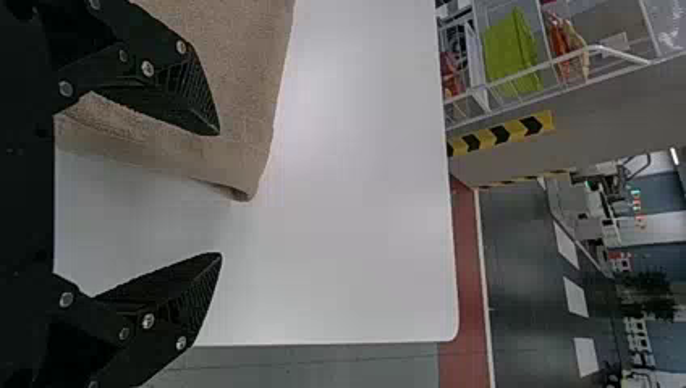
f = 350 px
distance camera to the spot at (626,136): 85 inches
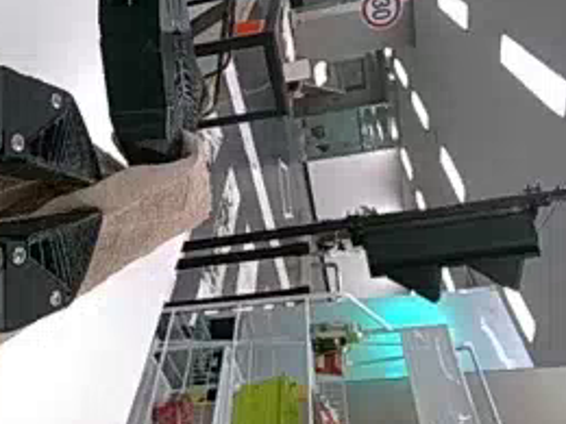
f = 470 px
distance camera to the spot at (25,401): 17 inches
